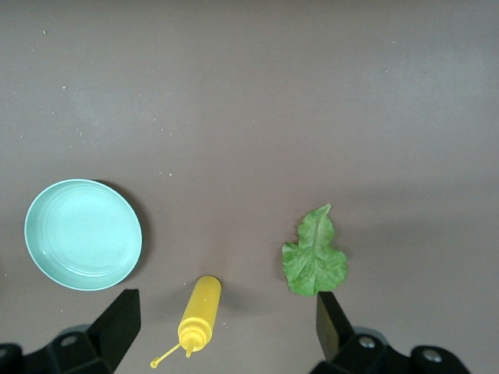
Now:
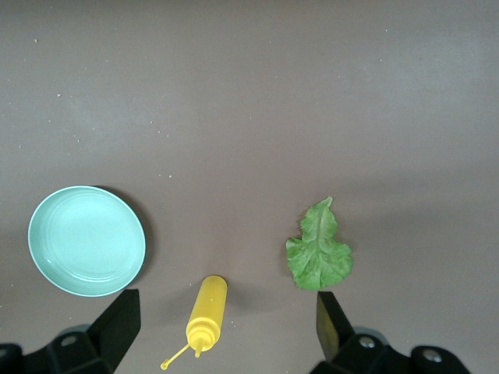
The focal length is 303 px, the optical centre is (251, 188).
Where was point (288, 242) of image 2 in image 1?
[284, 247]
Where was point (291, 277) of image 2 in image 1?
[286, 282]
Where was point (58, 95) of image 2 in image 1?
[64, 87]
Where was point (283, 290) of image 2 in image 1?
[277, 294]
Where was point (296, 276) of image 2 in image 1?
[291, 281]
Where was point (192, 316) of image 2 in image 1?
[185, 316]
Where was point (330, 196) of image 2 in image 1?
[328, 203]
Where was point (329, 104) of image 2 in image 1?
[333, 112]
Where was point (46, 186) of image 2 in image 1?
[46, 178]
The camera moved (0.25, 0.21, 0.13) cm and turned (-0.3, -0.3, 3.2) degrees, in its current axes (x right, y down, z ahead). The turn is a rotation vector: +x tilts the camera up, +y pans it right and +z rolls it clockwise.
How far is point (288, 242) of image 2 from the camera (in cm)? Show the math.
In image 1: (284, 247)
Lens distortion: small
Corrected for the turn = (284, 247) rotated by (0.3, 0.3, -3.2) degrees = (289, 243)
Shift in x = 289 − 288 = 1 px, too small to triangulate
Depth by eye ≈ 53.7 cm
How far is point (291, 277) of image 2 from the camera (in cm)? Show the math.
In image 1: (286, 282)
Lens distortion: small
Corrected for the turn = (286, 282) rotated by (0.3, 0.3, -3.2) degrees = (293, 278)
Shift in x = 293 − 291 = 2 px, too small to triangulate
Depth by eye ≈ 55.3 cm
